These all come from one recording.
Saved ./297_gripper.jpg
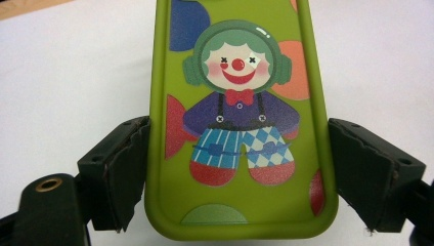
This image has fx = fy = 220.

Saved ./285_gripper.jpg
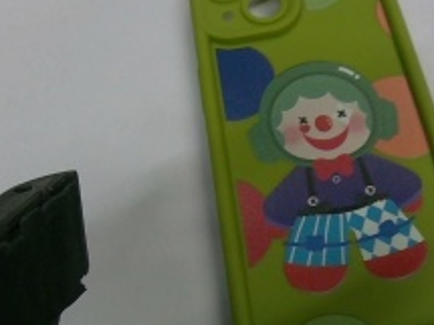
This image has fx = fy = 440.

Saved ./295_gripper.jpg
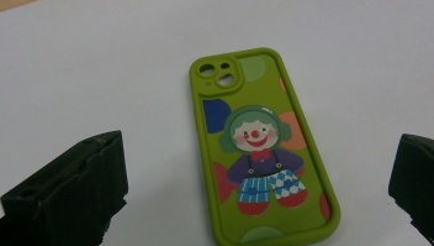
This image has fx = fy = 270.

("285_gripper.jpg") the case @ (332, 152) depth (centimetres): 13.9
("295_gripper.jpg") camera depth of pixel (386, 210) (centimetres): 15.8
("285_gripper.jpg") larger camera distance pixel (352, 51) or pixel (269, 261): pixel (352, 51)
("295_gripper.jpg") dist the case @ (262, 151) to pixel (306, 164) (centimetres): 3.0
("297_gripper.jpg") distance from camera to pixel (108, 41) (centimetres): 24.5
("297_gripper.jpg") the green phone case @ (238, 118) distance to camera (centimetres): 8.6
